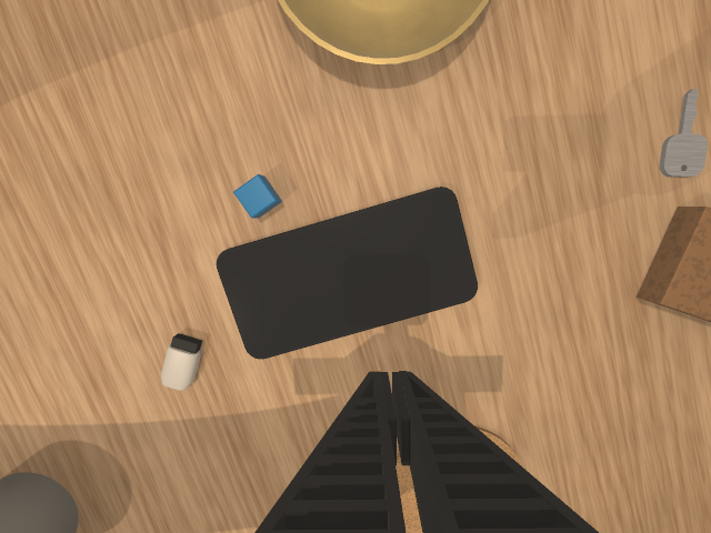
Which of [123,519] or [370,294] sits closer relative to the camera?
[370,294]

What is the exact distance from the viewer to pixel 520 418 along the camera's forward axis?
0.835ft

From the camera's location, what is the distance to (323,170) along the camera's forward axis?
228 millimetres

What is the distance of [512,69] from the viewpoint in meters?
0.22

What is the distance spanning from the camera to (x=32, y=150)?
22.6 cm

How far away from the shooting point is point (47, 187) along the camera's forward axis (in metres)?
0.23

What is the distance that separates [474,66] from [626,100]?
3.83 inches

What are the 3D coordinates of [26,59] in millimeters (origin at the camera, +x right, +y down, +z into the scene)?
(-200, -126, 218)

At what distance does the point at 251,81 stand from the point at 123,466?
28.1 centimetres

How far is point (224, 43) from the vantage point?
217mm

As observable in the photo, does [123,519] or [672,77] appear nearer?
[672,77]

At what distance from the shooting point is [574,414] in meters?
0.25

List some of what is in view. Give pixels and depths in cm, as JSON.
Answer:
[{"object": "key", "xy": [684, 144], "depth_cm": 22.4}, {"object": "phone", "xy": [349, 273], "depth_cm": 23.0}, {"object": "block", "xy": [258, 197], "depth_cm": 21.2}, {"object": "plug", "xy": [181, 362], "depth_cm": 23.4}]

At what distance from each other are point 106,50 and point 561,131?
11.22 inches

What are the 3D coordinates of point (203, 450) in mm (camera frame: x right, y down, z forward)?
(-109, 132, 257)

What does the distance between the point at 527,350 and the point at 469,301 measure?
5.4 centimetres

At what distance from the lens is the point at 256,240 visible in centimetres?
23.5
